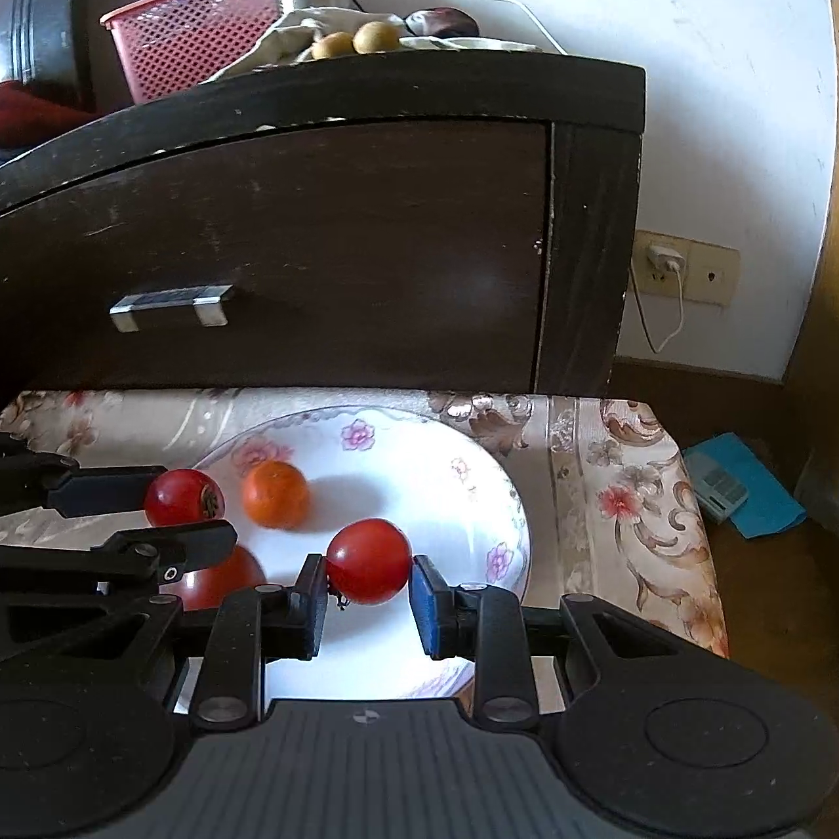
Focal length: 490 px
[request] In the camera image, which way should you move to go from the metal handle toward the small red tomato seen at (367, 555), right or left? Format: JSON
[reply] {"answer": "right"}
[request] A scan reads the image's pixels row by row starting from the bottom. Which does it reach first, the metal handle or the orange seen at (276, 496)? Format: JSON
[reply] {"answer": "the orange"}
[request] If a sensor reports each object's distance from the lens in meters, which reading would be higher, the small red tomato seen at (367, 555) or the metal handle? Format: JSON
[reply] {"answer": "the metal handle"}
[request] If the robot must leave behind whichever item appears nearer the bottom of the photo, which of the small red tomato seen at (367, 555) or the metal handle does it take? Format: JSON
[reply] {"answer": "the metal handle"}
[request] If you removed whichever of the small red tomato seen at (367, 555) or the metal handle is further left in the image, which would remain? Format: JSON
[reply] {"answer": "the small red tomato"}
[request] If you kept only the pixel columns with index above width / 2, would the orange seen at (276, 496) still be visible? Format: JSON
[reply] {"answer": "no"}
